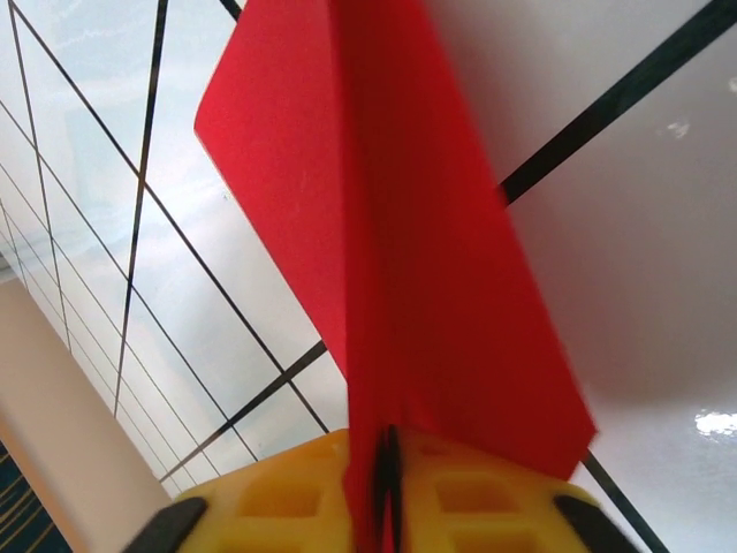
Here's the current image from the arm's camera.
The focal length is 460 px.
Operator: How far does the red paper at 334,126 sit from the gripper fingertips?
Robot: 7.0 cm
